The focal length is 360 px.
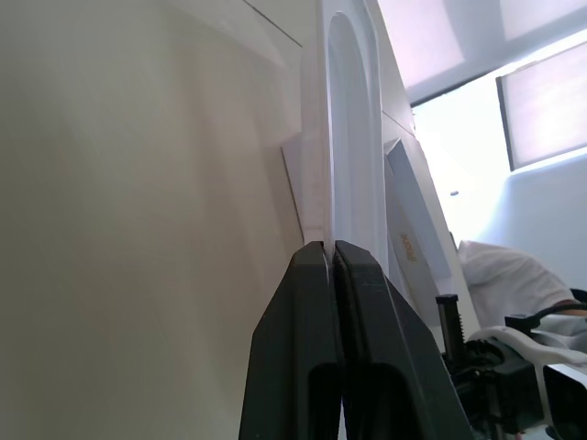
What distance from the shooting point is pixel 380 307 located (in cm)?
6.5

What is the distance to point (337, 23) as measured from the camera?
5.56 inches

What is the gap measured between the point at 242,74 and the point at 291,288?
0.182 meters

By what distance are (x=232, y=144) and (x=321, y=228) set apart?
11.0 cm

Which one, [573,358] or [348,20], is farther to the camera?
[573,358]

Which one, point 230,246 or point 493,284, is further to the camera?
point 493,284

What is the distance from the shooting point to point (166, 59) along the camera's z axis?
0.540 ft

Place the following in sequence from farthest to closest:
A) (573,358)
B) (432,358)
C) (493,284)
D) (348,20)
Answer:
1. (493,284)
2. (573,358)
3. (348,20)
4. (432,358)

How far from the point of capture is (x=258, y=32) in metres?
0.256

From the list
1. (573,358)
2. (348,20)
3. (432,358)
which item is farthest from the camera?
(573,358)

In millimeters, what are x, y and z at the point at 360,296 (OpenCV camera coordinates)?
(12, 14, 67)

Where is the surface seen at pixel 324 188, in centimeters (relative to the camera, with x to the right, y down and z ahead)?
(0.8, -0.9, 9.2)

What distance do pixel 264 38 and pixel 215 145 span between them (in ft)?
0.423

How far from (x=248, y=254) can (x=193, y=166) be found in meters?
0.048

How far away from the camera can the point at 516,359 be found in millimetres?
221

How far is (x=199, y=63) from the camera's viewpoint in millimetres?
185

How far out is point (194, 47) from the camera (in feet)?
0.610

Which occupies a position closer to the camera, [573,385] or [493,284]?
[573,385]

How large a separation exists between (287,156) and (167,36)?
0.319 ft

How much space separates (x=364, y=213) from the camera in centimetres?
16.4

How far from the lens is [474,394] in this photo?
0.224m

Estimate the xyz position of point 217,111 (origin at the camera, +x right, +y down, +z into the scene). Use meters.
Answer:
(-0.039, -0.057, 0.186)
